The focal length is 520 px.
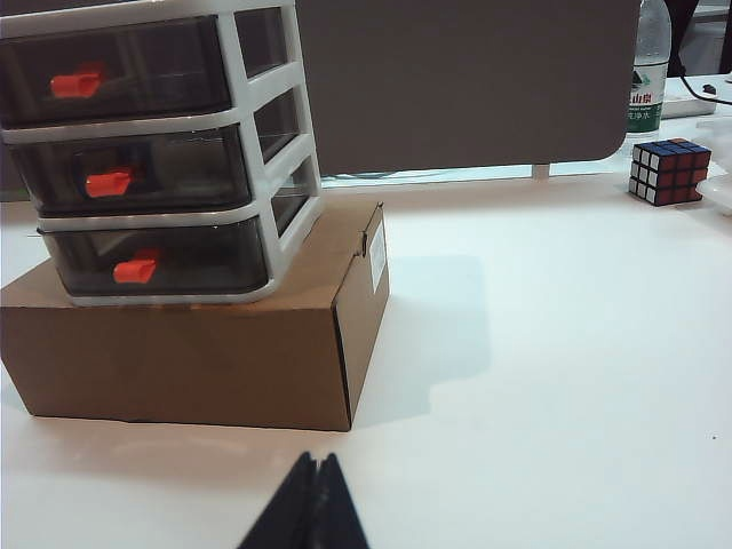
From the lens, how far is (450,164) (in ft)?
2.373

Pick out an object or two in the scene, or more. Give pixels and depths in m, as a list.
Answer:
- green label (647, 71): 0.715 m
- brown cardboard box (195, 343): 0.317 m

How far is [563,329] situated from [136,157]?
12.68 inches

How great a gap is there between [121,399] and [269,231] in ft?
0.523

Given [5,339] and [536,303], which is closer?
[5,339]

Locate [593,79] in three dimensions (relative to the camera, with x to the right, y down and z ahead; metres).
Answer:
(0.275, -0.241, 0.651)

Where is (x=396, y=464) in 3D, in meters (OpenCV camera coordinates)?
(0.014, 0.113, 0.307)

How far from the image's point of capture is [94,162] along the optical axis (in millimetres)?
275

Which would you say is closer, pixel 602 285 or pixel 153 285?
pixel 153 285

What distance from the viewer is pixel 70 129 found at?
10.34 inches

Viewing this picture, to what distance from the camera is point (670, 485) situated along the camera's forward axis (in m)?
0.277

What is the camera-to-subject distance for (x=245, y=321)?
0.994ft

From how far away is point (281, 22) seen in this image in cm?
34.4

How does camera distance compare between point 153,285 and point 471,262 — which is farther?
point 471,262

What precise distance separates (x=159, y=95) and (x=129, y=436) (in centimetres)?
22.6

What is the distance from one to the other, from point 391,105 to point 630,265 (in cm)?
36.6

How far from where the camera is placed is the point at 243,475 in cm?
31.1

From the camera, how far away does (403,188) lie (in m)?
0.750
